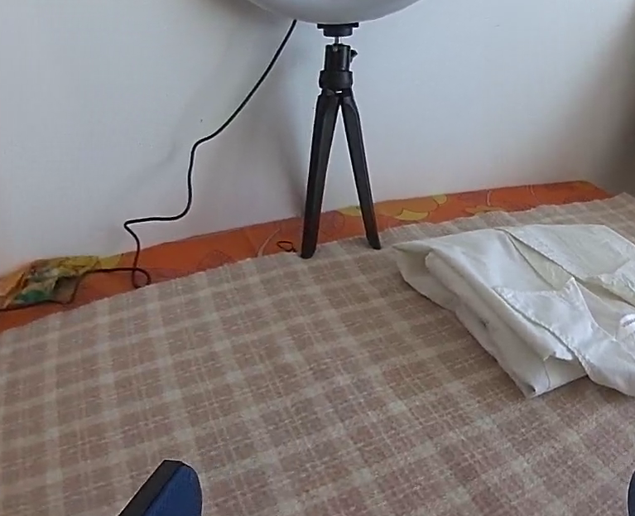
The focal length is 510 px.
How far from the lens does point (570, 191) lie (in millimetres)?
712

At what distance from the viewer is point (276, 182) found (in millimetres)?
561

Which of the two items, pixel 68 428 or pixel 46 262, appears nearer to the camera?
pixel 68 428

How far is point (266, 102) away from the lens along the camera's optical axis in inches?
20.08

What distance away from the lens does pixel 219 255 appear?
1.686 ft

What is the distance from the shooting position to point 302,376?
0.357 meters

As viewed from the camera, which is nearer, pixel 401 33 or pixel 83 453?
pixel 83 453

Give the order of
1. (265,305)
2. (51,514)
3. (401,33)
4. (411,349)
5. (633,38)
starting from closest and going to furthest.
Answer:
(51,514) < (411,349) < (265,305) < (401,33) < (633,38)

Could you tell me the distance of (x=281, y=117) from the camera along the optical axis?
524mm

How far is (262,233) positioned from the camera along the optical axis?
552 mm

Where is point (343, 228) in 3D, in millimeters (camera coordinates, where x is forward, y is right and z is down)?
(568, 29, -33)

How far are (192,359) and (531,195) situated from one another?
53.6cm

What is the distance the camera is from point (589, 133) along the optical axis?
0.715 m

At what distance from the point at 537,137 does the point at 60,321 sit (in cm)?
64.8

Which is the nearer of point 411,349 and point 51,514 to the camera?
point 51,514

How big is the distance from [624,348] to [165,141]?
18.01 inches

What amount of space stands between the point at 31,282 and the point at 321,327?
0.301m

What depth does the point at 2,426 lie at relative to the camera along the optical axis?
312 mm

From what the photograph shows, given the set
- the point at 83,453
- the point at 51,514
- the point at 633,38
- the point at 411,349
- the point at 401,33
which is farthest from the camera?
the point at 633,38

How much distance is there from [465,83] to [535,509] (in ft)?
1.654

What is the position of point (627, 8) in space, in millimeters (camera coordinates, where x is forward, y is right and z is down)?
(617, 452, -409)

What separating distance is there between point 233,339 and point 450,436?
0.183m

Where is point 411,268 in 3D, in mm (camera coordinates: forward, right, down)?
(461, 86, 10)
